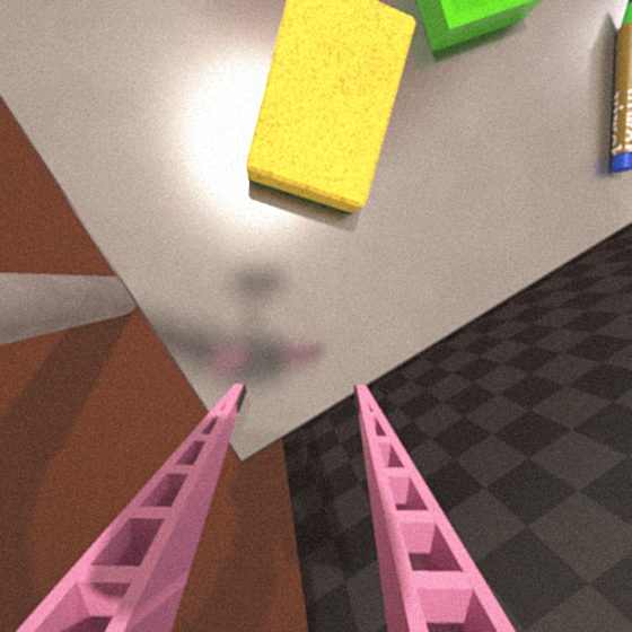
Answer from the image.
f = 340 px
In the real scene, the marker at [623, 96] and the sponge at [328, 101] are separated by 20.5 cm, point to point.
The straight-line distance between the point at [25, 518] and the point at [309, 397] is 99.8 cm.
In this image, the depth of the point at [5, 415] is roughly 77.3 cm.
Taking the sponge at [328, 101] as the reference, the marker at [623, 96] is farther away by 4.7 cm.
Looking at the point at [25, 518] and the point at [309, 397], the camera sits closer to the point at [309, 397].
